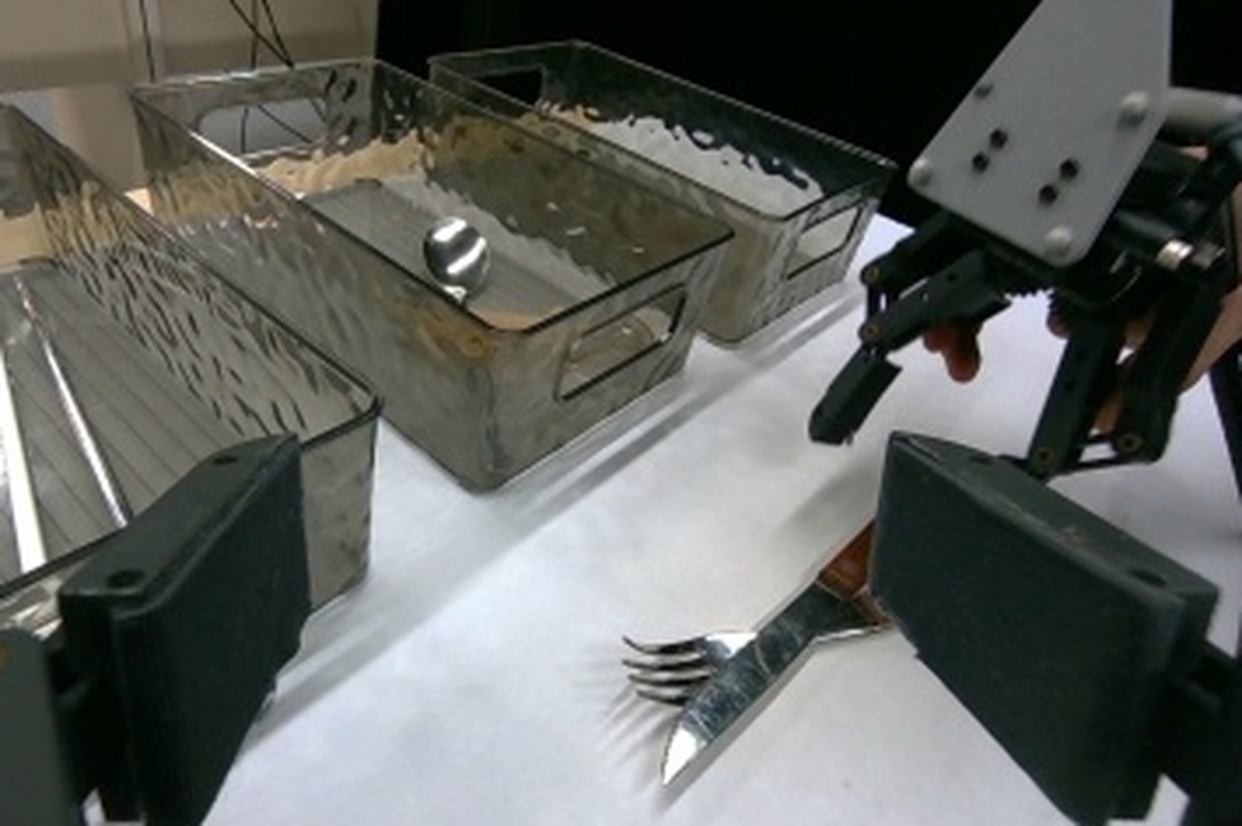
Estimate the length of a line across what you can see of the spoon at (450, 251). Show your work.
Physical span ≈ 4.0 cm
Endpoints: (430, 230), (484, 285)
Span in pixels = √((484 − 430)² + (285 − 230)²) = 77 px
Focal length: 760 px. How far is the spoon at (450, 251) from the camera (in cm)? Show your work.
Depth = focal length × physical span ÷ span in pixels = 760 × 4.0 ÷ 77 = 39.5 cm
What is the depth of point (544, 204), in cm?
41.6
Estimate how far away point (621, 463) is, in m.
0.324
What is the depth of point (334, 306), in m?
0.310
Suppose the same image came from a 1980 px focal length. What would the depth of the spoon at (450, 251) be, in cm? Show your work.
Depth = focal length × physical span ÷ span in pixels = 1980 × 4.0 ÷ 77 = 102.9 cm
